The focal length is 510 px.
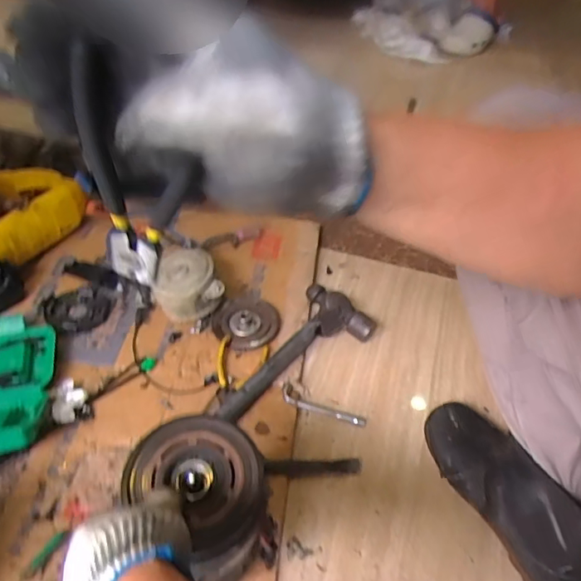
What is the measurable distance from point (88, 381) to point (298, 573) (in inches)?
14.65

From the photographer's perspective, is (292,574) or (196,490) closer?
(196,490)

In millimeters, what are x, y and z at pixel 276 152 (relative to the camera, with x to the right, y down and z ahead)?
(-6, -57, 209)

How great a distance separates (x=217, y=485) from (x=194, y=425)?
5.6 centimetres

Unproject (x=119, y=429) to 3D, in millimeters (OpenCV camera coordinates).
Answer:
(-219, 177, 653)

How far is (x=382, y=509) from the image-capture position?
0.614 metres

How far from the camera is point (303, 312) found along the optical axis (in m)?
0.809

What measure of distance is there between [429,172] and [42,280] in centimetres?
75.6

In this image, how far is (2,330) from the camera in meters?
0.717

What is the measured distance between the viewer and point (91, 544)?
31.8 cm

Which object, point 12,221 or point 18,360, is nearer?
point 18,360

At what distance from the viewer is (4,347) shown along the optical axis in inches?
27.64

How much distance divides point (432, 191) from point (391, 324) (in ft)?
1.918

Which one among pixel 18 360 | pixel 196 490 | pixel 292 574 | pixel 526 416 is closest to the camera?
pixel 196 490

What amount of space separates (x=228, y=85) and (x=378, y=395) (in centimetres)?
59.4

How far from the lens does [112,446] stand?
0.639 metres

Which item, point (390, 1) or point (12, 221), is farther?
point (390, 1)

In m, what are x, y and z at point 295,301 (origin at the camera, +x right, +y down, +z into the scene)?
(0.009, 0.018, 0.821)

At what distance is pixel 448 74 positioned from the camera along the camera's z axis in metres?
1.660

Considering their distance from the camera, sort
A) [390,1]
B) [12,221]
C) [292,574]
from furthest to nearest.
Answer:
[390,1]
[12,221]
[292,574]

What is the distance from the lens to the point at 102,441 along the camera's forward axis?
64.2cm

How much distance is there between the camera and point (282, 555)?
56.9cm

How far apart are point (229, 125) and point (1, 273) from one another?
66.2 centimetres
